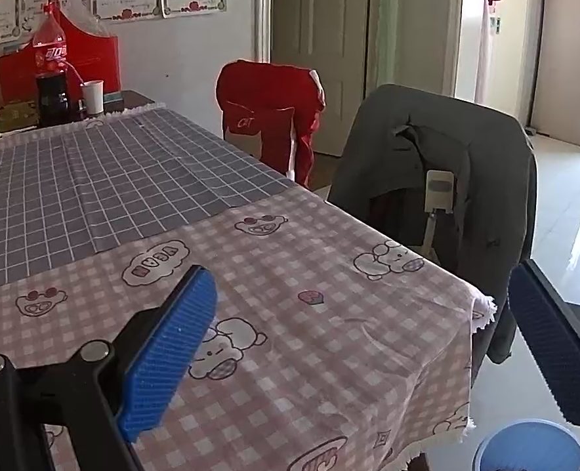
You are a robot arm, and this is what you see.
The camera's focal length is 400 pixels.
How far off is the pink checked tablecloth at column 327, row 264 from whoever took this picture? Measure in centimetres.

Looking through the camera, the pink checked tablecloth at column 327, row 264 is about 46.1 cm away.

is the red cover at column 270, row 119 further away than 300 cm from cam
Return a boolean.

False

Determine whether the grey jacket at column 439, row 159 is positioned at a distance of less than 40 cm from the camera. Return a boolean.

False

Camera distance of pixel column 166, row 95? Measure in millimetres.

The range from the camera to pixel column 166, row 95 is 1483 mm.

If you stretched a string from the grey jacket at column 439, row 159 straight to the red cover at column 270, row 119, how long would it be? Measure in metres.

The estimated distance from the red cover at column 270, row 119 to the grey jacket at column 439, row 159 is 0.514 m.

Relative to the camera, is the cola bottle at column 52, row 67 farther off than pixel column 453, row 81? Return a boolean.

False

